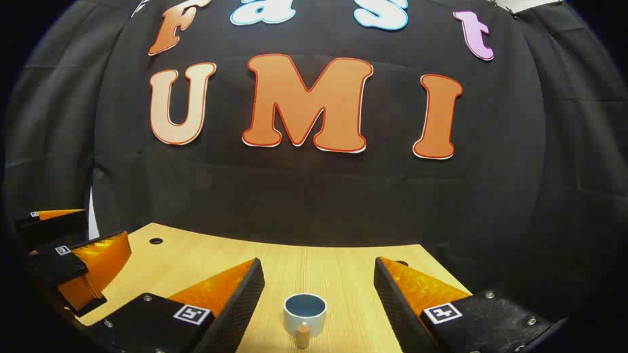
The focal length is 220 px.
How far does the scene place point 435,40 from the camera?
49.5 centimetres

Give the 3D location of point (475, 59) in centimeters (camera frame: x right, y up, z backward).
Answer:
(58.2, 46.7, -49.9)

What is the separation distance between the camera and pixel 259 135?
587 millimetres

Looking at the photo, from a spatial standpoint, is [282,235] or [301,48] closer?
[301,48]

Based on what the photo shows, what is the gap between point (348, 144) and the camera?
59.7cm

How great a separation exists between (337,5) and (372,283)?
3.025 feet

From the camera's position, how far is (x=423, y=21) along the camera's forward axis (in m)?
0.476

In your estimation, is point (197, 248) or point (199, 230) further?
point (199, 230)

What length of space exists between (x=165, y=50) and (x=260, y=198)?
69.1cm

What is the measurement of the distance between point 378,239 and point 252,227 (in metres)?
0.434

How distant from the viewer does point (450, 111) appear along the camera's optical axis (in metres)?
0.554

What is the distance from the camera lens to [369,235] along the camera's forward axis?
27.47 inches

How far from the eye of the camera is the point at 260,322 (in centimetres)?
33.0

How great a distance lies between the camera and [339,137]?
23.23 inches

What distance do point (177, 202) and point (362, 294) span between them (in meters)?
0.679

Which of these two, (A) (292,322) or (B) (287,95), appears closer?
(A) (292,322)

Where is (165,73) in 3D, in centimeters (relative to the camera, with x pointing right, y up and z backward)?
(-49.8, 38.2, -51.3)
